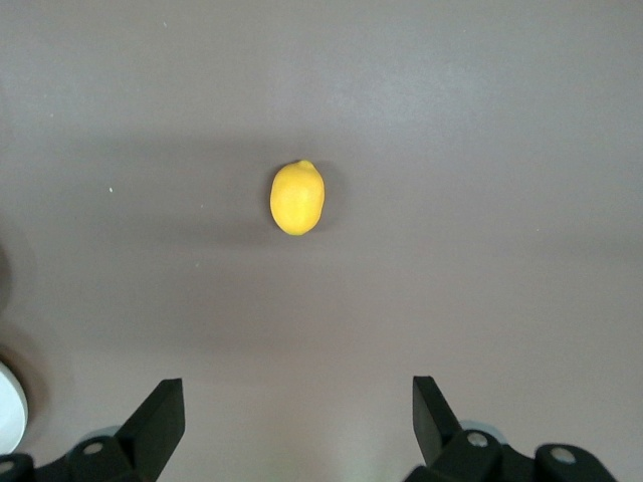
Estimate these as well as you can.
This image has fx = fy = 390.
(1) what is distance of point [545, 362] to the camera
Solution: 57.4 cm
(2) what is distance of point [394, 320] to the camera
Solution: 55.6 cm
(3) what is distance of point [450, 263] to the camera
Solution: 52.8 cm
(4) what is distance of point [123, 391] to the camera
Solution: 59.6 cm
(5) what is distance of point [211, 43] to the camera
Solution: 44.9 cm
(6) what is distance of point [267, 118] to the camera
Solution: 47.4 cm
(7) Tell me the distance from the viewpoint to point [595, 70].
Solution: 45.3 cm
